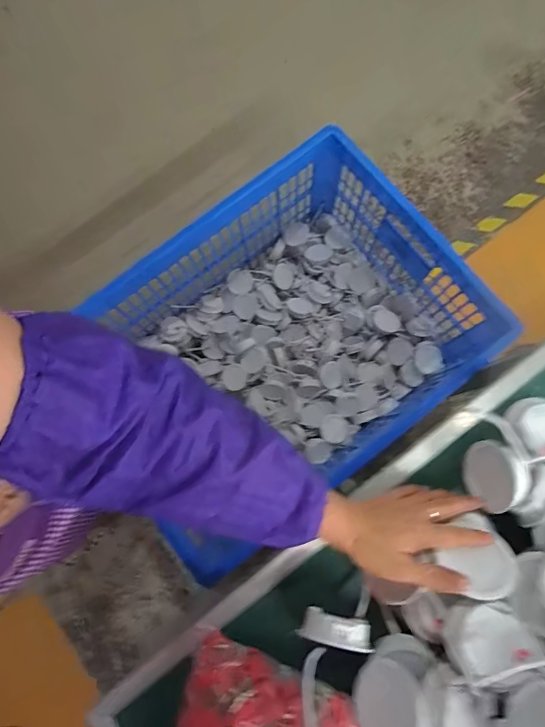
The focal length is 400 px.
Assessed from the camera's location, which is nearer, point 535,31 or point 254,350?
point 254,350

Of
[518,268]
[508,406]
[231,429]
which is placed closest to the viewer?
[231,429]

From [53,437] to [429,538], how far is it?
330mm

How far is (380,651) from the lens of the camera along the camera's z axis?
39.0cm

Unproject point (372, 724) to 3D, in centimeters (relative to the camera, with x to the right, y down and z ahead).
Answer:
(9.2, 33.0, 35.5)

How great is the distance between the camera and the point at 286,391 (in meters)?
1.088

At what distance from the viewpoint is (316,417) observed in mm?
1048

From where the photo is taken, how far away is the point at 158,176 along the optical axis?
137.2 centimetres

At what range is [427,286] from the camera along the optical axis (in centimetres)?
105.4

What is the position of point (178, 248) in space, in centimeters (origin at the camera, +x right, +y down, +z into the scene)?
(-20.7, -25.2, 88.9)

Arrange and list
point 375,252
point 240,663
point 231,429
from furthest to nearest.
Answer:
point 375,252 → point 240,663 → point 231,429

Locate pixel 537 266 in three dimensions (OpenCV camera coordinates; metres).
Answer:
(0.874, -0.319, 1.315)

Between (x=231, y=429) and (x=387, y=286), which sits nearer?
(x=231, y=429)

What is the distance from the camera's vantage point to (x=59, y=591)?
1146 millimetres

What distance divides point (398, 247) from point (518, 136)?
0.743 metres

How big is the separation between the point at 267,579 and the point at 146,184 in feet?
4.290

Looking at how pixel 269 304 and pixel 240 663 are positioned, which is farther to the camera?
pixel 269 304

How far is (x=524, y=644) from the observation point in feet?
1.114

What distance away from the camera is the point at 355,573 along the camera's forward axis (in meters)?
0.431

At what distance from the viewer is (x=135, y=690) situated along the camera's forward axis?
16.24 inches

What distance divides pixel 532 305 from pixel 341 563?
123.4cm

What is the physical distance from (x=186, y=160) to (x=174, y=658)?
55.24 inches

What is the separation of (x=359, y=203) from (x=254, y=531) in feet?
3.016
